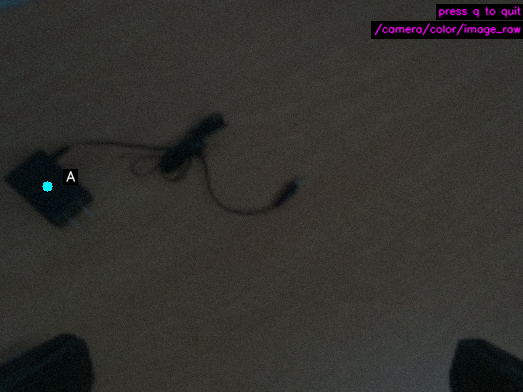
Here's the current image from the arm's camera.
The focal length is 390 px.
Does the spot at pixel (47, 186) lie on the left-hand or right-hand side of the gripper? Left.
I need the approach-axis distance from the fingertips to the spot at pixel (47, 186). Around 189 millimeters.
